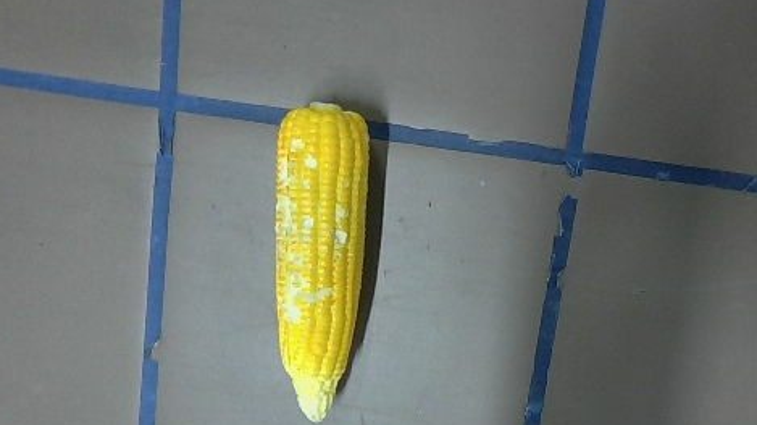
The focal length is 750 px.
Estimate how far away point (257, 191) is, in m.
0.44
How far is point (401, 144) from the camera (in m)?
0.43
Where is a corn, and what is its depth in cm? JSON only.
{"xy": [322, 141], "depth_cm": 38.8}
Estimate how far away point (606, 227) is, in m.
0.44
